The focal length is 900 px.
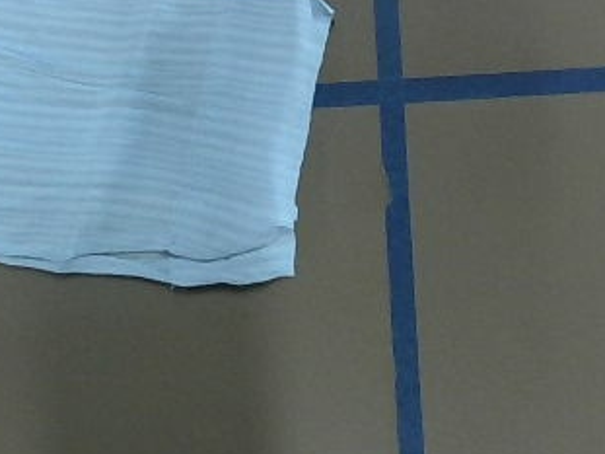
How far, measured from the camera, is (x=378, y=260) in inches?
14.05

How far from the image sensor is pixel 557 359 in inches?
13.91

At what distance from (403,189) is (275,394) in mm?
95

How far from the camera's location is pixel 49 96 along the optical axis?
0.36 meters

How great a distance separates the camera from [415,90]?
35.6 centimetres

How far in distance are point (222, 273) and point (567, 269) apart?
13.4 centimetres

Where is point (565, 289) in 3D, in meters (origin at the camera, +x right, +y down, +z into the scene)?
(0.102, 0.024, 0.353)

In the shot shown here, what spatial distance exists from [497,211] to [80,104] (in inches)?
6.73

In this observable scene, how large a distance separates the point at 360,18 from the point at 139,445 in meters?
0.19

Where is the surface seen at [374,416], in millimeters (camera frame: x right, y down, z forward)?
(28, 73, 356)

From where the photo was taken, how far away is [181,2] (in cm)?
35.8

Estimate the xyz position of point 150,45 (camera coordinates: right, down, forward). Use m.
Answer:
(-0.061, -0.073, 0.356)

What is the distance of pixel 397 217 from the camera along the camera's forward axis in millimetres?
357

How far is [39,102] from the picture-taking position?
14.14 inches

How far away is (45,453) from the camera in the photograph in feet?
1.18

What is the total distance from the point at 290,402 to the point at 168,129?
0.386ft

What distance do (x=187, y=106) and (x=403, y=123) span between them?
86mm

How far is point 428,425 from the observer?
35.5 centimetres
